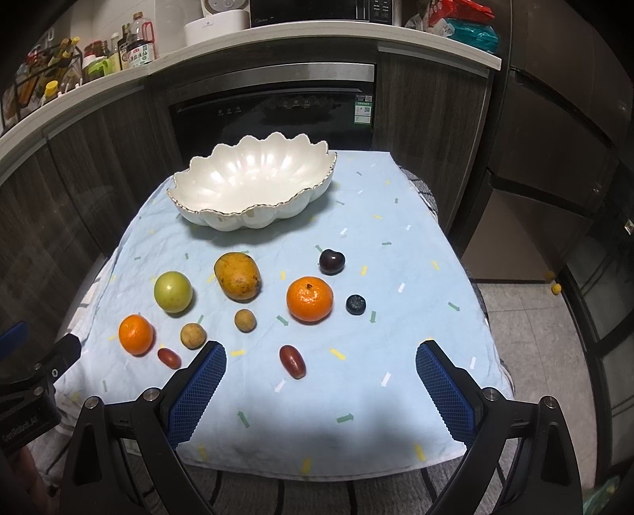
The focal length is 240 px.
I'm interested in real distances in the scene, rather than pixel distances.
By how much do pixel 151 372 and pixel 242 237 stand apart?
0.726ft

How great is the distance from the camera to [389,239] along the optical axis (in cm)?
32.5

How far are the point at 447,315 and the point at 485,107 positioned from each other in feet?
2.07

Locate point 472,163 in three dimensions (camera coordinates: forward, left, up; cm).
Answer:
(59.6, -47.0, 33.5)

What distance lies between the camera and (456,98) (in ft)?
1.49

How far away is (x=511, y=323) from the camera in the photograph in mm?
735

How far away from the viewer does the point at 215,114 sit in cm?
53.4

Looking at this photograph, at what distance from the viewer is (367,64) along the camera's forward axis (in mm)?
424

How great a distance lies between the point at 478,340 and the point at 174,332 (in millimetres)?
335

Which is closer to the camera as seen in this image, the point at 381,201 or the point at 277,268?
the point at 277,268

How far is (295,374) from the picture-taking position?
20.5 cm

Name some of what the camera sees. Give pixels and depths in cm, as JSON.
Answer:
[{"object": "white scalloped bowl", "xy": [253, 185], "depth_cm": 42.6}, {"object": "blueberry", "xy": [355, 304], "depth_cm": 24.9}, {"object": "dark cherry", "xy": [331, 262], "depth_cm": 27.8}]

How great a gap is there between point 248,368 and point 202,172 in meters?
0.38

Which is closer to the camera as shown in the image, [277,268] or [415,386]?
[415,386]

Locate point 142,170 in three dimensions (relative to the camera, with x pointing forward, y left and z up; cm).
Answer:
(51.0, 49.9, 28.6)

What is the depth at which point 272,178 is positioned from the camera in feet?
1.45

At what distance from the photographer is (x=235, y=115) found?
0.54 metres

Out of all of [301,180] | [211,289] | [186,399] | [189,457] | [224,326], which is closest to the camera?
[186,399]
